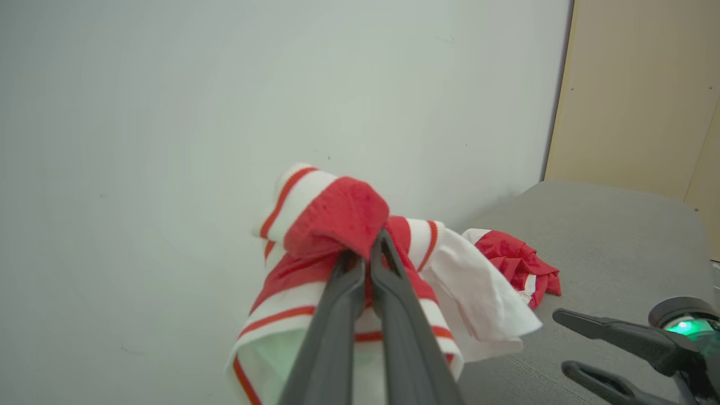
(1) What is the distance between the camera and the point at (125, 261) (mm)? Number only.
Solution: 373
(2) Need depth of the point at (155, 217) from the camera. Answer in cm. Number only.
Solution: 38.6
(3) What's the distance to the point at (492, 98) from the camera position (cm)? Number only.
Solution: 90.1
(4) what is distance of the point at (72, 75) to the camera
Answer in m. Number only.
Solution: 0.296
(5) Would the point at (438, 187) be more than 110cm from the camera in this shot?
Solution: Nope.
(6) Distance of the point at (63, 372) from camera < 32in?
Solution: Yep.
